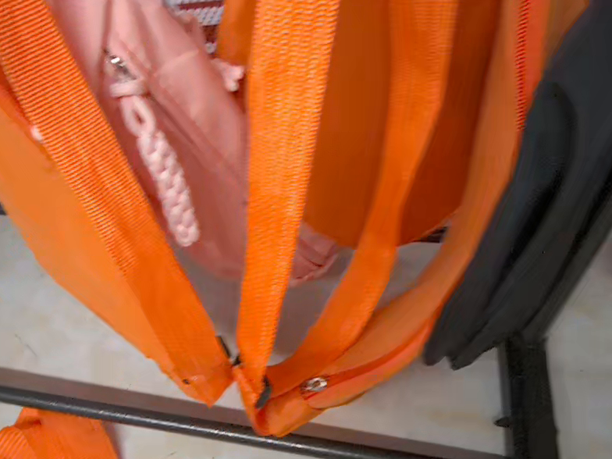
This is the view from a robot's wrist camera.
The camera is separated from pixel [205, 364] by two hundred forty millimetres.
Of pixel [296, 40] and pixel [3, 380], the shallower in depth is pixel [296, 40].
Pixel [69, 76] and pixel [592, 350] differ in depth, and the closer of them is pixel [69, 76].
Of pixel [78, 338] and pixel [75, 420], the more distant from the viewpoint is pixel [78, 338].
